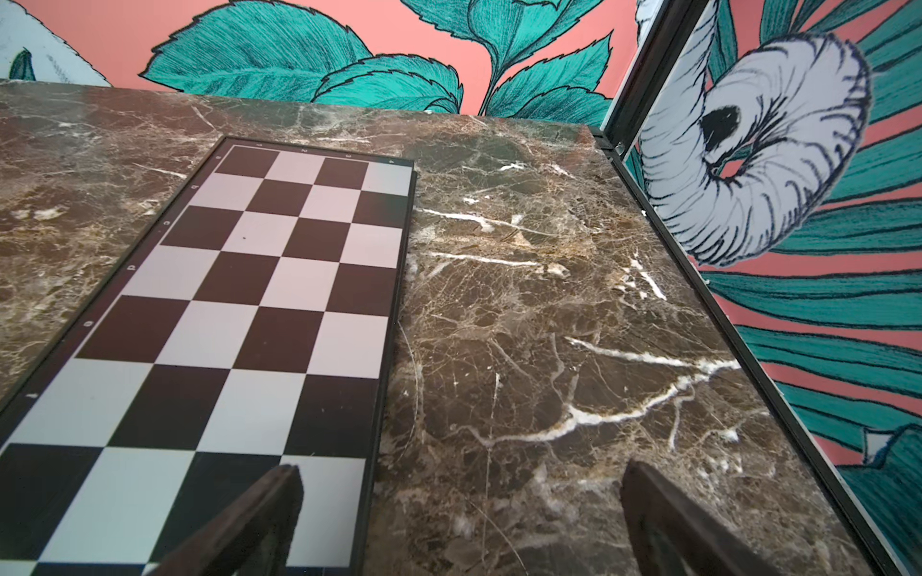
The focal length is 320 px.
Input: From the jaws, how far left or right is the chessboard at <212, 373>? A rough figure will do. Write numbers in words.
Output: Four inches left
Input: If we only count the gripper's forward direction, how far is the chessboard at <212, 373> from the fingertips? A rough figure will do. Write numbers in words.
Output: Two inches
